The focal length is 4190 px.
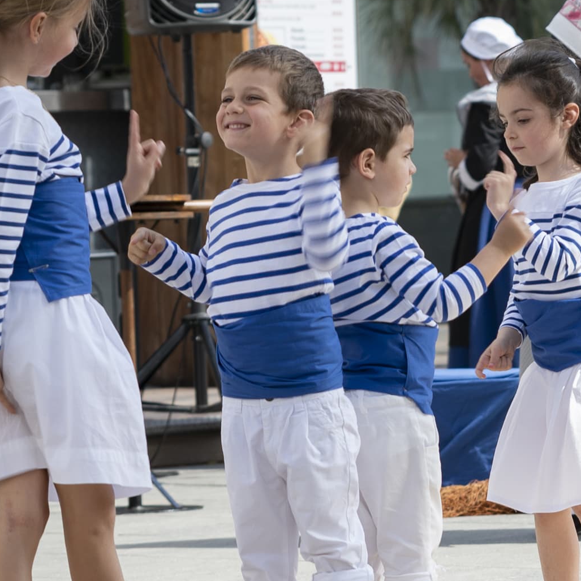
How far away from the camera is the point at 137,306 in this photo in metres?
23.0

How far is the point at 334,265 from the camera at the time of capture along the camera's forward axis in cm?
718

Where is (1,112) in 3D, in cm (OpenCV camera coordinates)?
(-48, -30, 704)

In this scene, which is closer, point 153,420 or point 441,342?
point 153,420

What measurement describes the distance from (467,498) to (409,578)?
6.43 m

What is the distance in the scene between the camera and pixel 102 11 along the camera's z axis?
7.59 meters

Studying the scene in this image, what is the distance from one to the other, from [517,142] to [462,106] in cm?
871

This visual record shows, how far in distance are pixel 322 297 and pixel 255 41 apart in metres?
14.5

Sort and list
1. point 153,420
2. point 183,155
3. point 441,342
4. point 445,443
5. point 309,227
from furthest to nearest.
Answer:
point 441,342 → point 183,155 → point 153,420 → point 445,443 → point 309,227

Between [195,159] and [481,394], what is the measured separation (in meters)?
2.48

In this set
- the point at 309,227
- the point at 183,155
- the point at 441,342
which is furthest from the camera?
the point at 441,342

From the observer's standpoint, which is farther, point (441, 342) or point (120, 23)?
point (441, 342)

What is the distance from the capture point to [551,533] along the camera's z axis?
8.20 metres

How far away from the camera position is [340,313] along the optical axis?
302 inches

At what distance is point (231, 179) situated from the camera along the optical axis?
21940mm

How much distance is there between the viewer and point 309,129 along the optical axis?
297 inches

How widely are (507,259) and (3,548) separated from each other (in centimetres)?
100

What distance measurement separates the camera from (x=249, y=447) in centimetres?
740

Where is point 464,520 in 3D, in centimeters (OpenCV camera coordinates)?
(56, 74, 1355)

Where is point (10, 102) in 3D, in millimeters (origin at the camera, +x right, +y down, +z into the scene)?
(-470, -317, 7062)

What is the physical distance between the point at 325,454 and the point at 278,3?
15109mm

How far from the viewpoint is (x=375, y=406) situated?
7.58 meters

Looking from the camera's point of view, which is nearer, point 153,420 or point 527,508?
point 527,508
